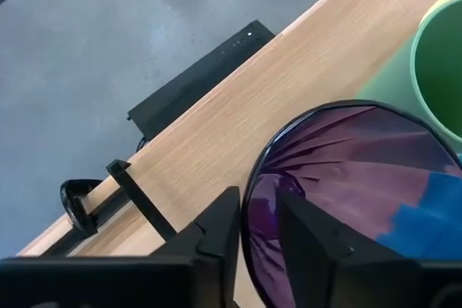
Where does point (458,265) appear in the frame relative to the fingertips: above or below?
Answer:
below
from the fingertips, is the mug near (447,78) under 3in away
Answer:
no
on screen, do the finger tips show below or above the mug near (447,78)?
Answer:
below
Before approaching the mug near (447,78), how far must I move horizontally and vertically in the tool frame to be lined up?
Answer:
right 5.4in / up 1.4in
